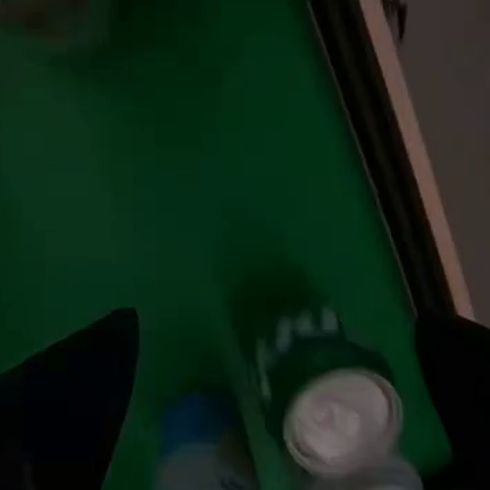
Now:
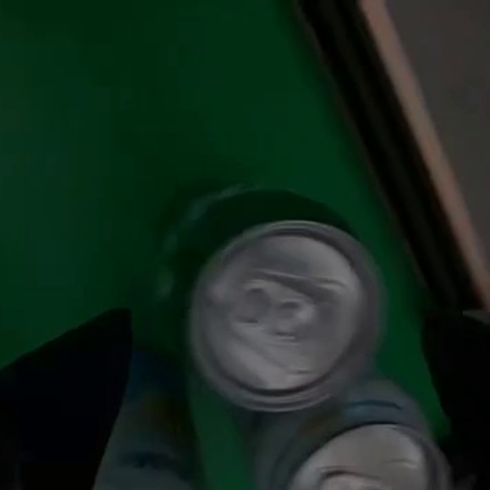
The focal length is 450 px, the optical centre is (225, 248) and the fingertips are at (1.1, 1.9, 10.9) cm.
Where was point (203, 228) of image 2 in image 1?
[294, 362]
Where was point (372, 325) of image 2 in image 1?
[393, 429]
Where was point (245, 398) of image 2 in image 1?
[305, 463]
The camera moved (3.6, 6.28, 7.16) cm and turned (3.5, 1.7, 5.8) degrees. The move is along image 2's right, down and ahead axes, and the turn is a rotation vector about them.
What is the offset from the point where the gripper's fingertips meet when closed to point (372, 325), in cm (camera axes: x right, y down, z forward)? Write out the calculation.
Match in image 1: (393, 429)
Lens distortion: small
Without the rotation = (393, 429) rotated by (-3.5, -1.7, -5.8) degrees = (401, 442)
Disparity in y = 442 - 325 = 117 px
Pixels from centre = 442 - 248 = 194 px
Depth = (focal length * move down - pixels from centre * move ahead) / disparity = (450 * 6.28 - 194 * 7.16) / 117 = (2826 - 1389.04) / 117 = 1436.96 / 117 = 12.3 cm
Right of the camera = (x - centre x) * depth / focal length = (372 - 225) * 12.3 / 450 = 4.0 cm
Down from the camera = (y - centre y) * depth / focal length = (325 - 248) * 12.3 / 450 = 2.1 cm
Offset = (right, down, depth) - fingertips = (4.0, 2.1, 12.3) - (1.1, 1.9, 10.9) = (2.9, 0.2, 1.4) cm
Would closing now pinch that exact spot? maybe
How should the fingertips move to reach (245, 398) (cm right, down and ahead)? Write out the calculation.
Match in image 1: (305, 463)
Lens distortion: small
Without the rotation = (305, 463) rotated by (-3.5, -1.7, -5.8) degrees = (317, 488)
Disparity in y = 488 - 398 = 90 px
Pixels from centre = 488 - 248 = 240 px
Depth = (focal length * move down - pixels from centre * move ahead) / disparity = (450 * 6.28 - 240 * 7.16) / 90 = (2826 - 1718.4) / 90 = 1107.6 / 90 = 12.3 cm
Right of the camera = (x - centre x) * depth / focal length = (245 - 225) * 12.3 / 450 = 0.5 cm
Down from the camera = (y - centre y) * depth / focal length = (398 - 248) * 12.3 / 450 = 4.1 cm
Offset = (right, down, depth) - fingertips = (0.5, 4.1, 12.3) - (1.1, 1.9, 10.9) = (-0.6, 2.2, 1.4) cm
Would closing now pinch that exact spot? no
